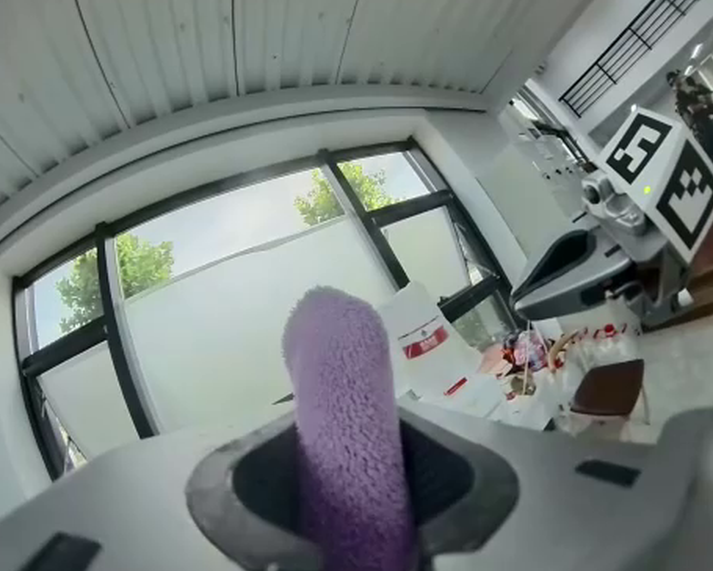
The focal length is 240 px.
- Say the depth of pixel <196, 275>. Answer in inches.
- 49 in
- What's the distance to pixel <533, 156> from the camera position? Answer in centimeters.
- 130 cm
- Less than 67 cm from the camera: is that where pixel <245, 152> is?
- no
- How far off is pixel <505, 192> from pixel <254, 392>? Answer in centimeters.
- 210 cm
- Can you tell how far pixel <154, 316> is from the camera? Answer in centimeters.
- 111 cm
